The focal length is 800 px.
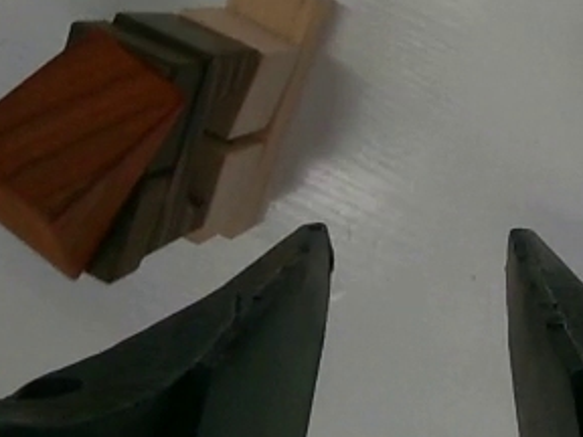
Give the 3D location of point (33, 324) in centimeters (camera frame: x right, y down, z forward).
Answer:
(-10.0, 4.1, 34.5)

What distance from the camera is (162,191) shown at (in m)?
0.214

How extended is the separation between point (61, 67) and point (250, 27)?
7.6cm

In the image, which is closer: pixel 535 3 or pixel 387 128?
pixel 535 3

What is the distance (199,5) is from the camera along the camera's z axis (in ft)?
0.931

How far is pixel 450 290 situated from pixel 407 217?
1.17 inches

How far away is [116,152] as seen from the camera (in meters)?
0.187

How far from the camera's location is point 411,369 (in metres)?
0.290

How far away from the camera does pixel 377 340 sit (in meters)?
0.292

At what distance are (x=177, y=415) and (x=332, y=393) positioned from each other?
0.235 meters

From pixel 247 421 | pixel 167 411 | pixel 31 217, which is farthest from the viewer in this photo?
pixel 31 217

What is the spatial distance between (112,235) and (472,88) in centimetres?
12.2

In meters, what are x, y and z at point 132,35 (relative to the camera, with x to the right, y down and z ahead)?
(-0.039, -0.046, 0.206)

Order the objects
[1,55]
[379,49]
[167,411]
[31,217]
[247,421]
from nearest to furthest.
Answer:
[167,411], [247,421], [31,217], [379,49], [1,55]

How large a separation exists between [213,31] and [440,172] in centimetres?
8.9

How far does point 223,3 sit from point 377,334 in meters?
0.129

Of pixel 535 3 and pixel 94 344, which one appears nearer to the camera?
pixel 535 3

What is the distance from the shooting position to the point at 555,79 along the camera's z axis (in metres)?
0.245

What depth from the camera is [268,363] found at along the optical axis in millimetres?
106

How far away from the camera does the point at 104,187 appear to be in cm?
18.9

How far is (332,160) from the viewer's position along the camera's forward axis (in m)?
0.280

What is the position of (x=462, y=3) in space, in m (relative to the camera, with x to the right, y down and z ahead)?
(0.055, -0.070, 0.250)

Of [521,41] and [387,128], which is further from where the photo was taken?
[387,128]
